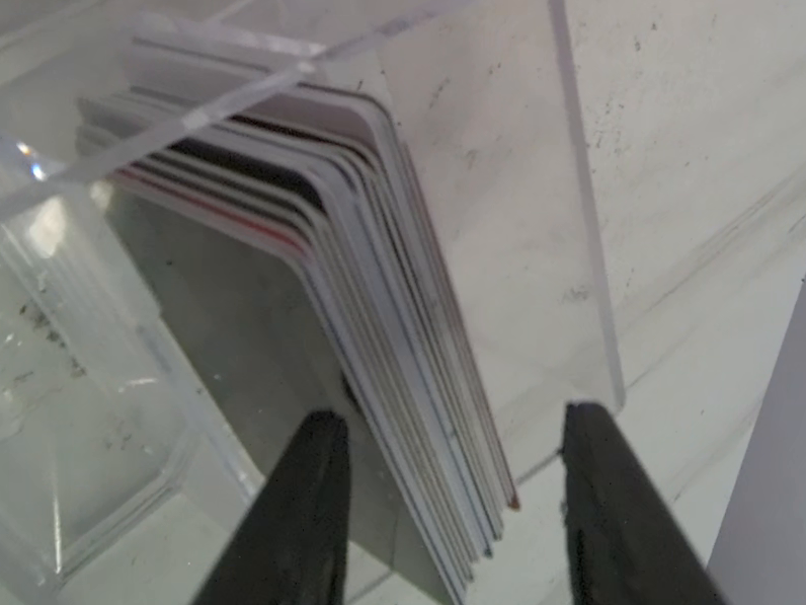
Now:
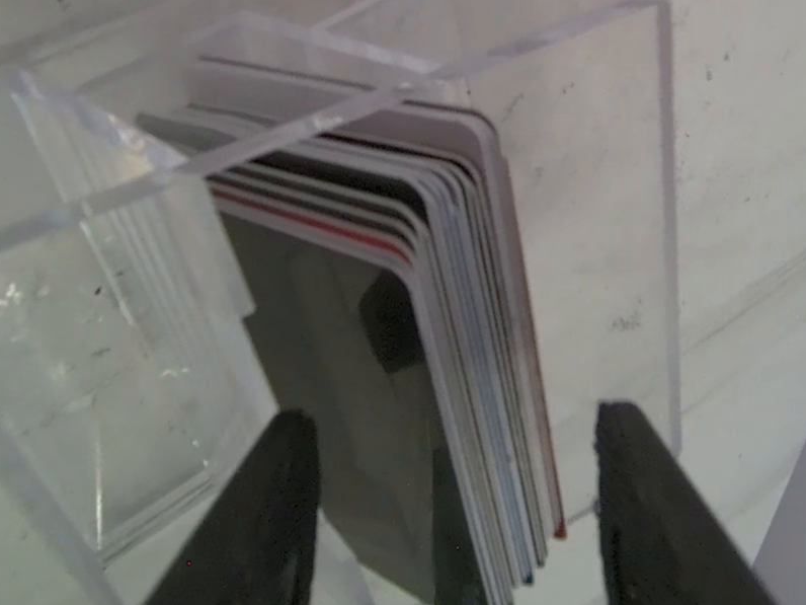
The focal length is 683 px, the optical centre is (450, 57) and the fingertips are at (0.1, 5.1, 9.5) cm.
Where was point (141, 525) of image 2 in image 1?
[90, 544]
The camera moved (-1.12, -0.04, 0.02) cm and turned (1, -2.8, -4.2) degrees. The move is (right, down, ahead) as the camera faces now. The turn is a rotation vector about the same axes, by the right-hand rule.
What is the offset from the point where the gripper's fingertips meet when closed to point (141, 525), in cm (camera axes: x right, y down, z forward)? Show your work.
In image 1: (90, 544)
Lens distortion: small
Corrected for the turn = (90, 544) rotated by (-1, 2.8, 4.2) degrees = (93, 523)
Parallax in x = 93 - 141 = -48 px
Pixels from centre = 93 - 450 = -357 px
Depth = (focal length · move right - pixels from centre · move ahead) / parallax = (683 · (-1.12) - (-357) · 0.02) / (-48) = (-764.96 - (-7.14)) / (-48) = -757.82 / (-48) = 15.8 cm
Right of the camera ≈ -7.2 cm
Down from the camera ≈ 10.1 cm
From the fingertips = (right, down, depth) - fingertips = (-7.2, 10.1, 15.8) - (0.1, 5.1, 9.5) = (-7.3, 5.0, 6.3) cm
Between the fingers? no
